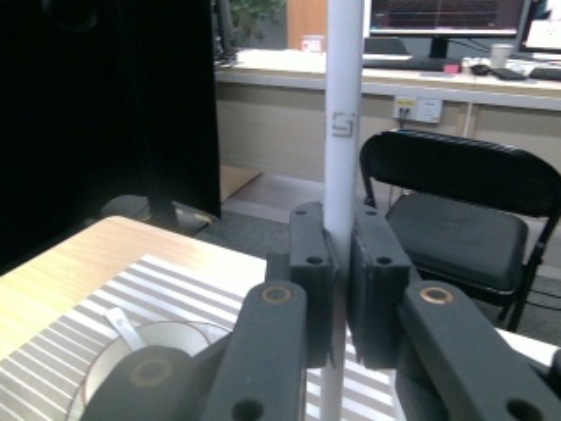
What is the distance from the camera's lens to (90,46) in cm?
154.4

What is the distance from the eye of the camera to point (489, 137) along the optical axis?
4.377 ft

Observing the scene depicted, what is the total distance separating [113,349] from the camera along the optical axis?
0.380 metres

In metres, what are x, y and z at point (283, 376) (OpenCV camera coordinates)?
(0.000, 0.023, 0.052)

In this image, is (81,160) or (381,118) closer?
(381,118)

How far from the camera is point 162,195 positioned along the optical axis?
184.2cm

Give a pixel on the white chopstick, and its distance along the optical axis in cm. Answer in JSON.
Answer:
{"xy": [344, 106], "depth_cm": 8.0}

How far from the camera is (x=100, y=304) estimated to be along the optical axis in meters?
0.542

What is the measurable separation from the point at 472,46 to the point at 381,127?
0.630 meters

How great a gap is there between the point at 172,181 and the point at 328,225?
175.3 cm

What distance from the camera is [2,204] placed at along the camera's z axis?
140.5 centimetres

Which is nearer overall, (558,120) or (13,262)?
(558,120)

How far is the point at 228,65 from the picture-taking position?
1761 millimetres

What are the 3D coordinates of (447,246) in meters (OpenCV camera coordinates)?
(0.444, 0.095, 0.987)

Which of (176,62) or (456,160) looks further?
(176,62)

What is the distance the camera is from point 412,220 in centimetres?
110.0

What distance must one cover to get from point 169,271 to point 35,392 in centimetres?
22.2

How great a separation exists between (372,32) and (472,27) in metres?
0.413
